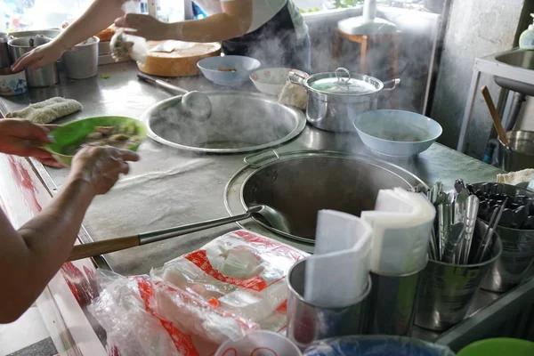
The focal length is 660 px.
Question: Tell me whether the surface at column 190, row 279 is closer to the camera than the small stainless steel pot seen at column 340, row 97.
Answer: yes

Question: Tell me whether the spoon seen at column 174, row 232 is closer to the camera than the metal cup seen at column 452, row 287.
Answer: no

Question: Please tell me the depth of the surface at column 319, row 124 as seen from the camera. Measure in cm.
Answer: 173.9cm

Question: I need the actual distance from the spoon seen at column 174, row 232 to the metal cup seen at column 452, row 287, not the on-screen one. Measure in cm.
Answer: 52.1cm

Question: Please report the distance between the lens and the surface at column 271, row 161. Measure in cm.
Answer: 158.2cm

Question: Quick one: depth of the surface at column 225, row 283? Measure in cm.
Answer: 115.9cm

